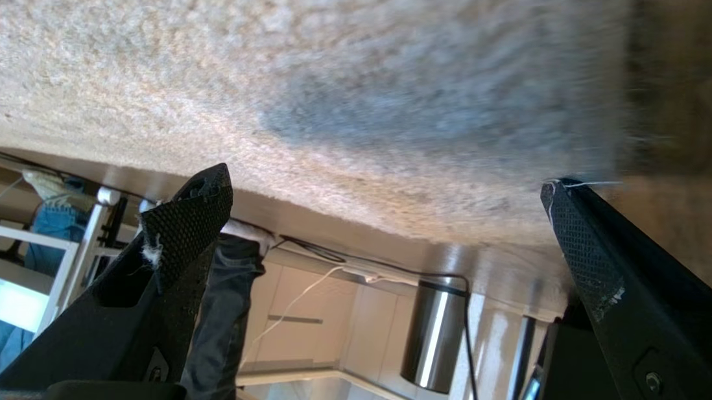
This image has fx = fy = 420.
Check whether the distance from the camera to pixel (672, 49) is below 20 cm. Yes
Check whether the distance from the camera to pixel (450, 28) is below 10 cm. Yes
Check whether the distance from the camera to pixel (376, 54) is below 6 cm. No
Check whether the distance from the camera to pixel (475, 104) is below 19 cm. Yes
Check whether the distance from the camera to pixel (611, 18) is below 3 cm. No
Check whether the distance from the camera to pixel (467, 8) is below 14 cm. Yes
